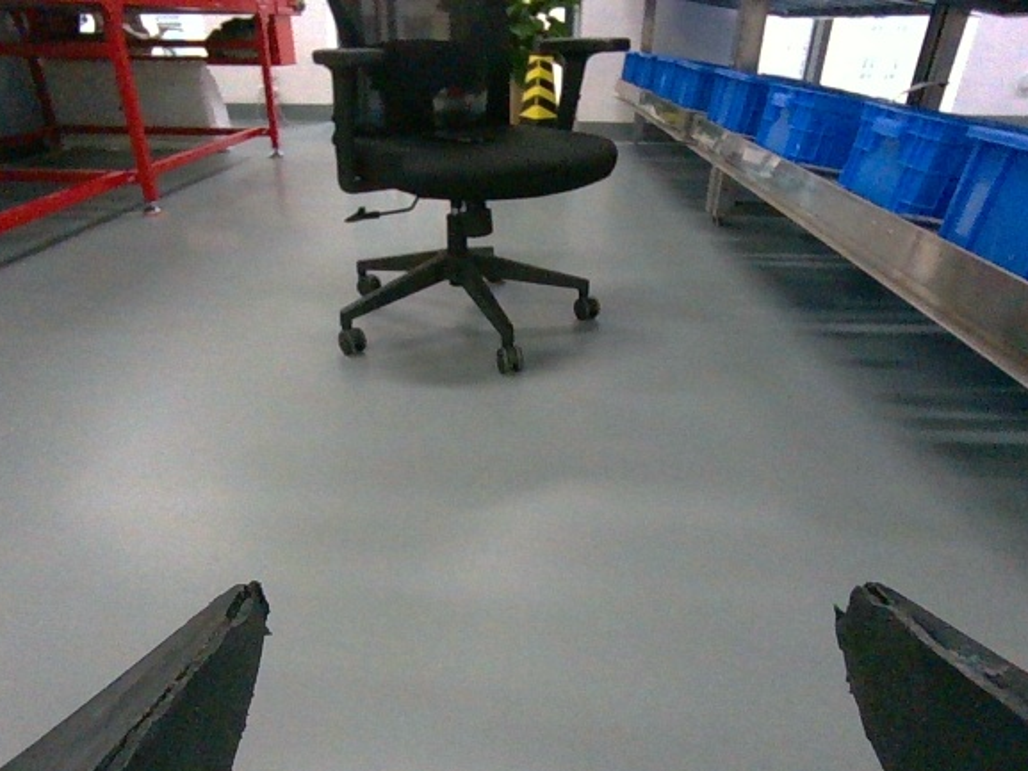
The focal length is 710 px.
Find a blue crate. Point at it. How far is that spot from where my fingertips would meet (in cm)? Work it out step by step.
Where the fingertips would meet: pixel (550, 603), depth: about 10.1 cm
Blue crate: pixel (993, 218), depth: about 97.7 cm
Ahead = object depth - fingertip depth = 97.7 - 10.1 = 87.6 cm
Right of the fingertips: about 68.9 cm
Down from the fingertips: about -33.3 cm
Distance = sqrt(ahead^2 + right^2 + down^2) = sqrt(87.6^2 + 68.9^2 + (-33.3)^2) = 116.3 cm
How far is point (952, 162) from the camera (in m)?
1.14
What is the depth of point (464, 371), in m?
1.51
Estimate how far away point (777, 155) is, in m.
1.64
